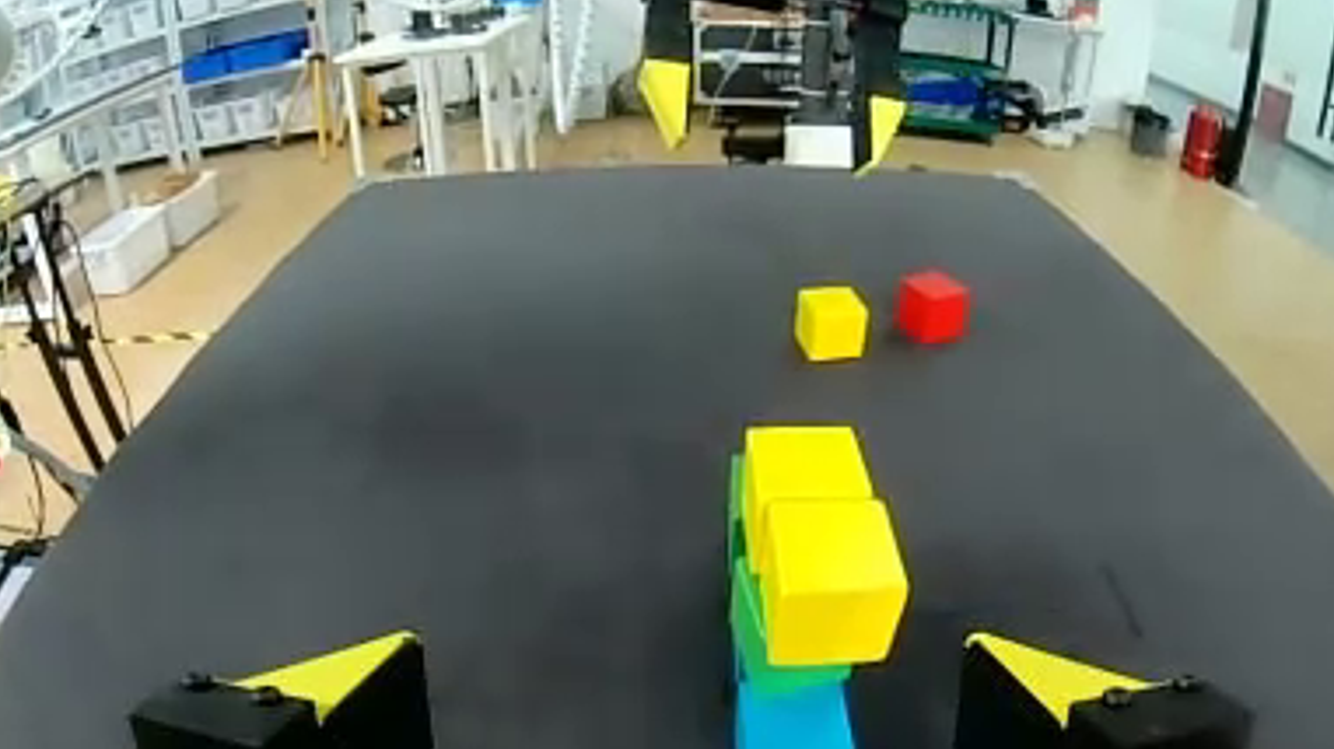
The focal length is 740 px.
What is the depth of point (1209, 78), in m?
3.653
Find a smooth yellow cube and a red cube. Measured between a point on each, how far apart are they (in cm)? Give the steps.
Smooth yellow cube: at (793, 463), depth ≈ 19.7 cm
Red cube: at (933, 306), depth ≈ 41.5 cm
Gap in the image plane ≈ 12.4 cm
Depth gap = 41.5 - 19.7 = 21.8 cm
Straight-line distance = √(gap in the image plane² + depth gap²) = √(12.4² + 21.8²) = 25.1 cm
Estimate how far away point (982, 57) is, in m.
3.958
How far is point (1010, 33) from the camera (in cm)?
383.7
